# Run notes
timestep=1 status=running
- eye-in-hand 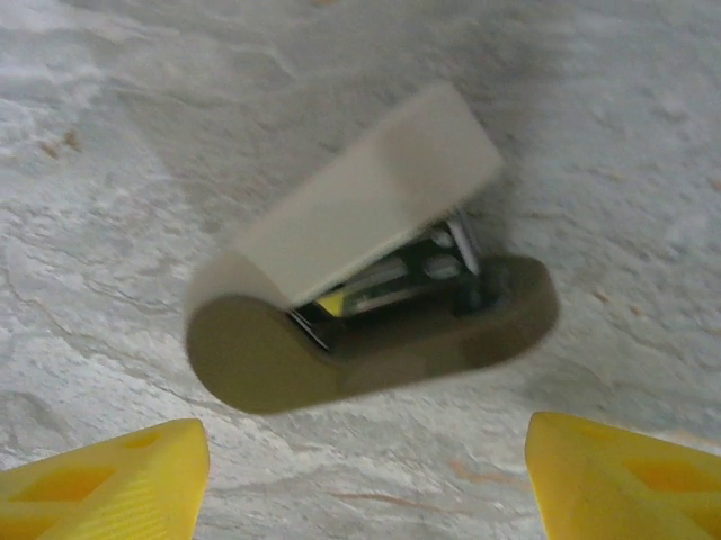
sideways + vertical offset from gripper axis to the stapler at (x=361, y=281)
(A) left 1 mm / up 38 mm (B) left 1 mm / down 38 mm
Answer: (A) left 1 mm / up 38 mm
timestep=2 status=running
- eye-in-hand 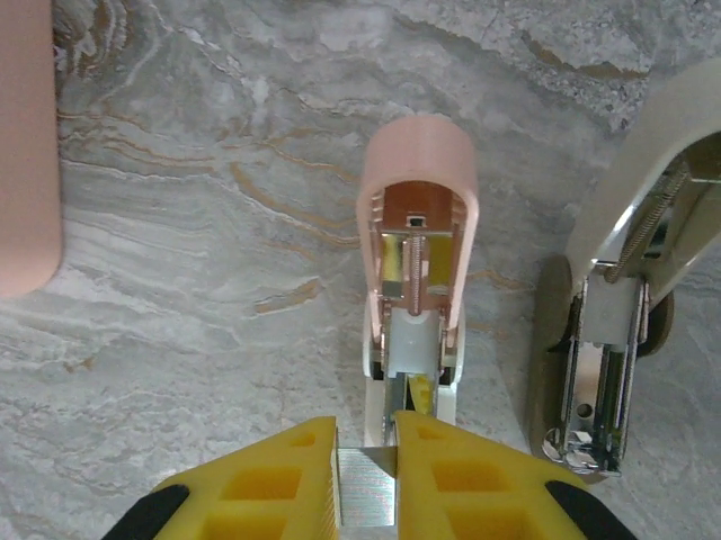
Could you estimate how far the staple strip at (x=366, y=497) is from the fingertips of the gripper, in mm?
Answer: 12 mm
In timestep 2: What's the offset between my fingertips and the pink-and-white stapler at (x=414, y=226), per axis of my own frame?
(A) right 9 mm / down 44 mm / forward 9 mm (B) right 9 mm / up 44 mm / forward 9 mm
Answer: (B) right 9 mm / up 44 mm / forward 9 mm
